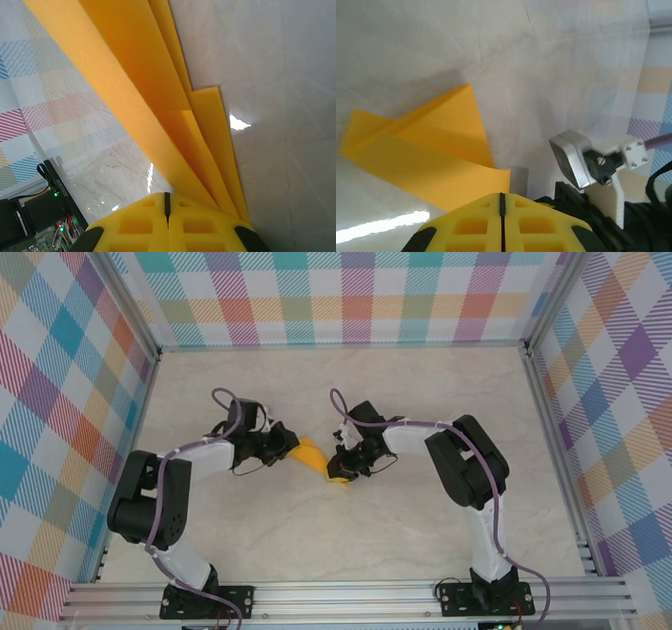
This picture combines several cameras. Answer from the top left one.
- distance left right from fingers to the paper @ (x=142, y=89)?
- 0.010 m to the left
